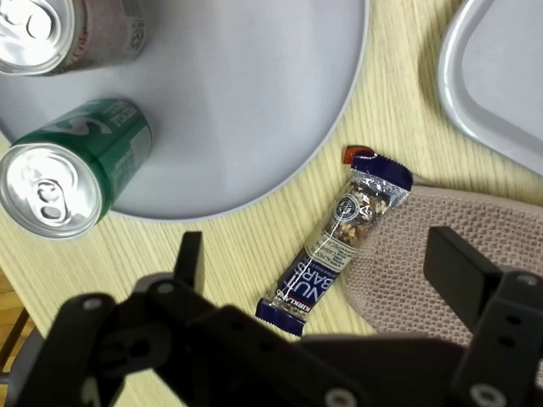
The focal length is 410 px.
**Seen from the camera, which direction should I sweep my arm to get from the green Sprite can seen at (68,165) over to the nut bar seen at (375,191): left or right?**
right

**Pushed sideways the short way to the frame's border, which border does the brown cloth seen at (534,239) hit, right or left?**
right

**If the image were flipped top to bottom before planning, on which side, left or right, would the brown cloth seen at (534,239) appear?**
right

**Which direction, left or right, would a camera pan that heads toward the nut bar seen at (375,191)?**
right

